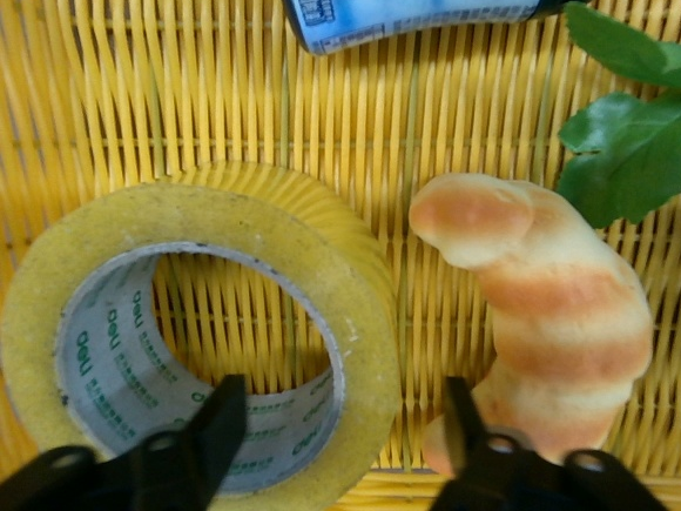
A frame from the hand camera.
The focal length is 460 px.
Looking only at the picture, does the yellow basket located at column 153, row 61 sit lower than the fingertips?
No

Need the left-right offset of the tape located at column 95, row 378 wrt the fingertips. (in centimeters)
Left: 7.9 cm

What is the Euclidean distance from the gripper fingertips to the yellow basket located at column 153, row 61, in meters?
Roughly 0.133 m

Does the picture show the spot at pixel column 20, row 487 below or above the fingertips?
Below

